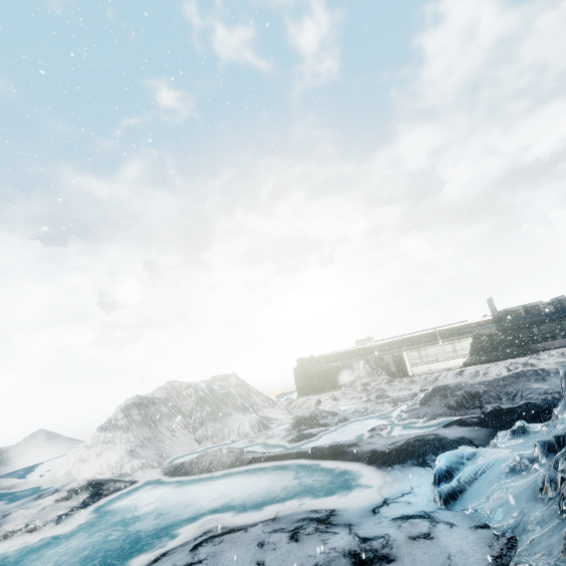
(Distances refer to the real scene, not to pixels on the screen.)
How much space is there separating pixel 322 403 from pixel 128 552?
25.0 metres

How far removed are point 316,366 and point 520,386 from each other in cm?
2494

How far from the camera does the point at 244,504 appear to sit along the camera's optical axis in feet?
40.4

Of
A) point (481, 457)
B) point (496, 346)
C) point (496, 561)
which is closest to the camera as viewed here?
point (496, 561)

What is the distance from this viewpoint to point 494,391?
18.5 metres

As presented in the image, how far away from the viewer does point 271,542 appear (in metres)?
7.96

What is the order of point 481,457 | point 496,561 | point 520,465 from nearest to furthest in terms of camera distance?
point 496,561 → point 520,465 → point 481,457

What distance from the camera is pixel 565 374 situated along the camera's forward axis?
30.6 feet

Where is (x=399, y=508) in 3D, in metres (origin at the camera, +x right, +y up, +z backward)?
(3.21, -6.30, -8.42)

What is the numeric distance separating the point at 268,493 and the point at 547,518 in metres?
10.2

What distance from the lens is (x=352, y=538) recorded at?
7218mm

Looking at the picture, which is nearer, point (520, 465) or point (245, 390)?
point (520, 465)

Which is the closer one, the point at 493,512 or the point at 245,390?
the point at 493,512

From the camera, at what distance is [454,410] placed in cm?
1807

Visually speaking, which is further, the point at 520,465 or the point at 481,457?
the point at 481,457

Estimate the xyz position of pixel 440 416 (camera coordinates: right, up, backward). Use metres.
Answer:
(9.37, -8.02, -18.30)

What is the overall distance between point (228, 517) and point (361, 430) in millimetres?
11865

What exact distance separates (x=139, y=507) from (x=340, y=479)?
9.77 metres

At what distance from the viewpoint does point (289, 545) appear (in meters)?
7.58

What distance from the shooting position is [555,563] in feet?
14.9

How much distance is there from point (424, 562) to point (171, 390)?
31.5m

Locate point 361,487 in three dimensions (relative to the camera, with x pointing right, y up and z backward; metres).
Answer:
(2.86, -7.54, -11.17)

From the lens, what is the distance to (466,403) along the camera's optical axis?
18.1 meters
